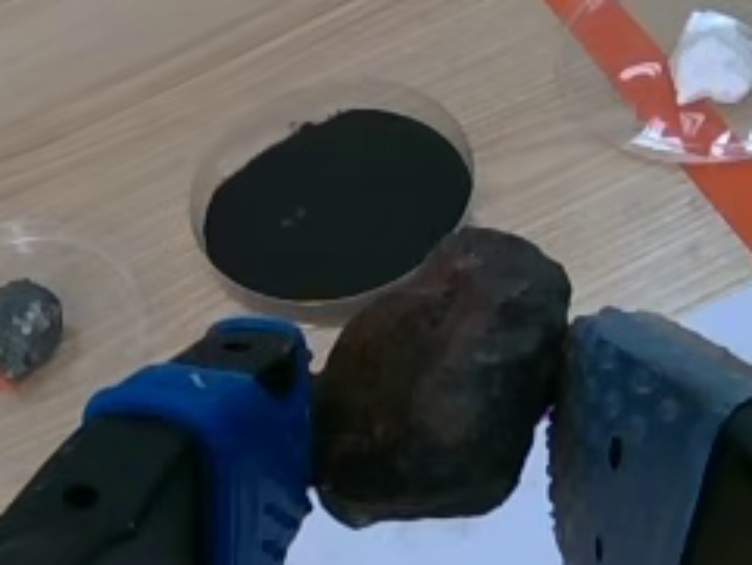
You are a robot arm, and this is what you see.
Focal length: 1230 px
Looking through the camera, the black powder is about 38 centimeters away.
